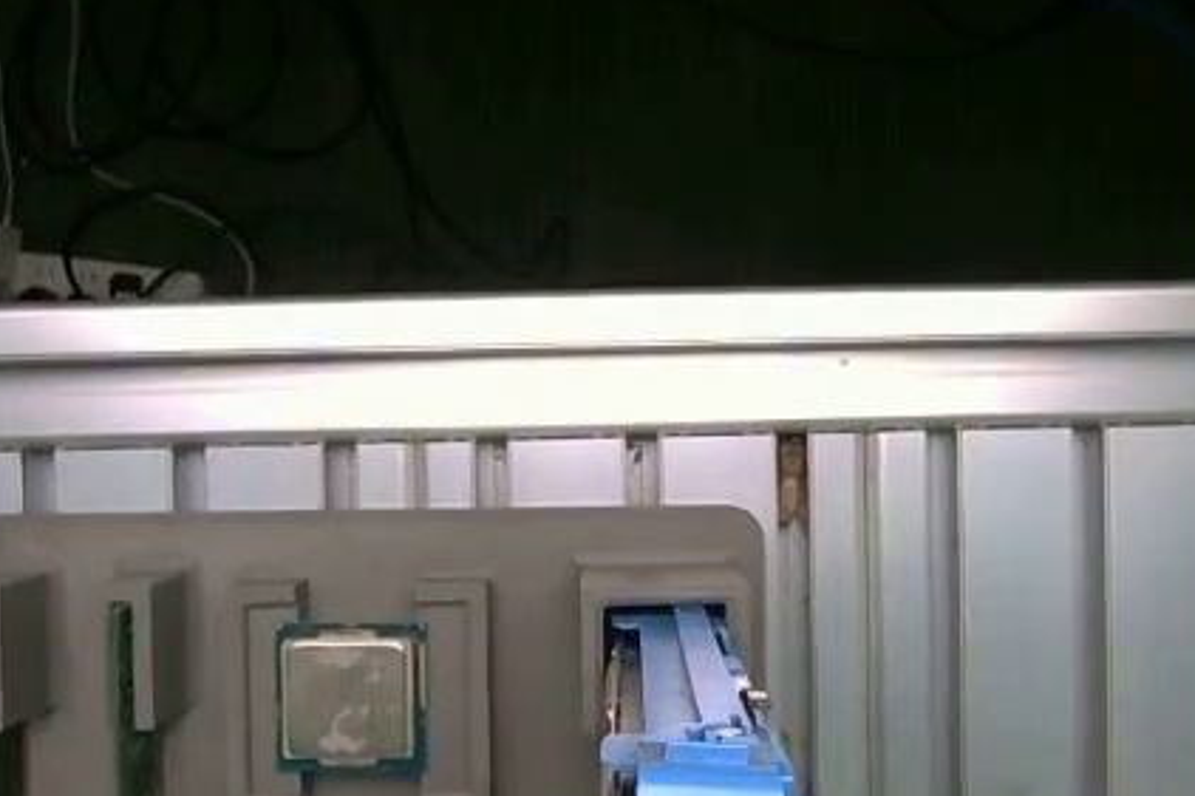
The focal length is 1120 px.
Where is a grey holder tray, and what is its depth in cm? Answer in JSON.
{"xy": [508, 559], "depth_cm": 28.7}
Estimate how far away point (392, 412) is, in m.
0.296
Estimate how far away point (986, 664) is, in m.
0.302
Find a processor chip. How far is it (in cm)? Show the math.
Pixel: (352, 698)
Edge pixels: (276, 698), (423, 698)
Size in pixels = 423 - 276 = 147 px
Actual size ≈ 3.6 cm
Depth = focal length · actual size / size in pixels = 1120 · 3.6 / 147 = 27.4 cm
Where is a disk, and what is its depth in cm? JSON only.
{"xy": [695, 718], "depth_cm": 16.8}
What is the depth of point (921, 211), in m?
1.149
